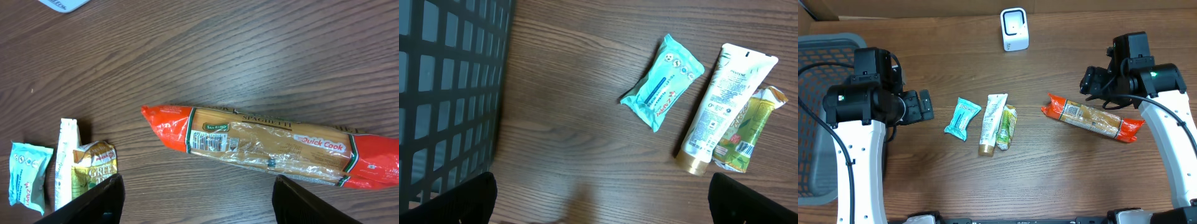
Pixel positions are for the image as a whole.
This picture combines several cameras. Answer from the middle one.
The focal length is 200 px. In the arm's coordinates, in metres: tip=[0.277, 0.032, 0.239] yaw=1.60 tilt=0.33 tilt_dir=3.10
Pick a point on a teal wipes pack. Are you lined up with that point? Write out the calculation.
Teal wipes pack: at (662, 81)
Going straight down, the gripper lands at: (595, 113)
Error right in the picture ~ 0.101 m
Error up in the picture ~ 0.054 m
Picture right, in the arm's axes = (cos(yaw), sin(yaw)) = (cos(1.60), sin(1.60)) = (-0.029, 1.000)
Picture up, in the arm's axes = (-sin(yaw), cos(yaw)) = (-1.000, -0.029)
Move = error right * picture right + error up * picture up = 0.101 * (-0.029, 1.000) + 0.054 * (-1.000, -0.029) = (-0.057, 0.099) m
Target = tip + move = (0.277, 0.032) + (-0.057, 0.099) = (0.220, 0.131) m
Distance to move = sqrt((-0.057)**2 + 0.099**2) = 0.114 m
Lined up (within 0.02 m)? 0.114 >= 0.02, so no
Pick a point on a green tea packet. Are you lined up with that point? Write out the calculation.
Green tea packet: at (745, 127)
Going straight down, the gripper lands at: (595, 113)
Error right in the picture ~ 0.225 m
Error up in the picture ~ -0.013 m
Picture right, in the arm's axes = (cos(yaw), sin(yaw)) = (cos(1.60), sin(1.60)) = (-0.029, 1.000)
Picture up, in the arm's axes = (-sin(yaw), cos(yaw)) = (-1.000, -0.029)
Move = error right * picture right + error up * picture up = 0.225 * (-0.029, 1.000) + (-0.013) * (-1.000, -0.029) = (0.006, 0.225) m
Target = tip + move = (0.277, 0.032) + (0.006, 0.225) = (0.283, 0.257) m
Distance to move = sqrt(0.006**2 + 0.225**2) = 0.225 m
Lined up (within 0.02 m)? 0.225 >= 0.02, so no
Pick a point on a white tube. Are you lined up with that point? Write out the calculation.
White tube: at (720, 100)
Going straight down, the gripper lands at: (595, 113)
Error right in the picture ~ 0.191 m
Error up in the picture ~ 0.026 m
Picture right, in the arm's axes = (cos(yaw), sin(yaw)) = (cos(1.60), sin(1.60)) = (-0.029, 1.000)
Picture up, in the arm's axes = (-sin(yaw), cos(yaw)) = (-1.000, -0.029)
Move = error right * picture right + error up * picture up = 0.191 * (-0.029, 1.000) + 0.026 * (-1.000, -0.029) = (-0.032, 0.190) m
Target = tip + move = (0.277, 0.032) + (-0.032, 0.190) = (0.245, 0.222) m
Distance to move = sqrt((-0.032)**2 + 0.190**2) = 0.193 m
Lined up (within 0.02 m)? 0.193 >= 0.02, so no
